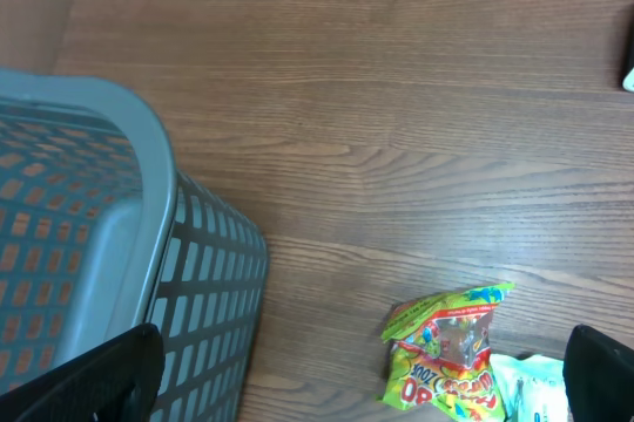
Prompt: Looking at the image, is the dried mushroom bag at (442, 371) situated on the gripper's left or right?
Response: right

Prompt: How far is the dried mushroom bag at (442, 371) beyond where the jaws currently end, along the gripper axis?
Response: 20.2 cm

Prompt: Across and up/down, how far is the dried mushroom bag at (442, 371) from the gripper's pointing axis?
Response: 8.4 cm to the right, 24.0 cm down

